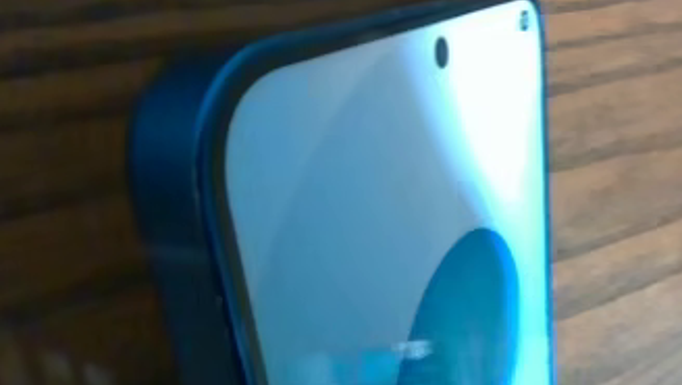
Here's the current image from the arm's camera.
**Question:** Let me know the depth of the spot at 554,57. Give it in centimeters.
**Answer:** I'd say 11.4 cm.

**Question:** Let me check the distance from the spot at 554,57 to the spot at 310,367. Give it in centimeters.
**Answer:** 7.0 cm

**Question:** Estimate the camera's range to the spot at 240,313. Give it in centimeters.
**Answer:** About 7.1 cm from the camera.

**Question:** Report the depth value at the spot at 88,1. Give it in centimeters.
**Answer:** The depth is 7.9 cm.

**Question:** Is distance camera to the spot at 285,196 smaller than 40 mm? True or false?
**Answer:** false

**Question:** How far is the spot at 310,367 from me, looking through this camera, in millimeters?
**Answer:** Close to 76 mm.

